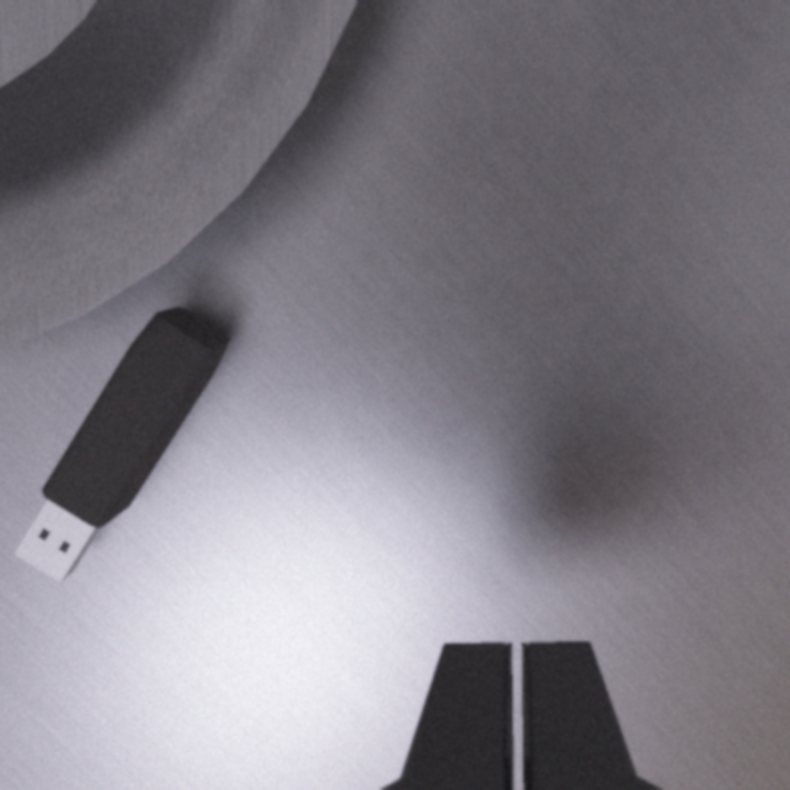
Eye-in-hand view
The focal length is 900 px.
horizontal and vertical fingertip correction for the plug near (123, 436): 5.7 centimetres left and 3.1 centimetres up
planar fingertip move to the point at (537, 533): 0.3 centimetres right and 1.2 centimetres up
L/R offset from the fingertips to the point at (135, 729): 6.5 centimetres left
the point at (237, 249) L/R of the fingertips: Left
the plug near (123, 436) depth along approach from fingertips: 2.2 centimetres
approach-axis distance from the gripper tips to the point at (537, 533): 3.5 centimetres
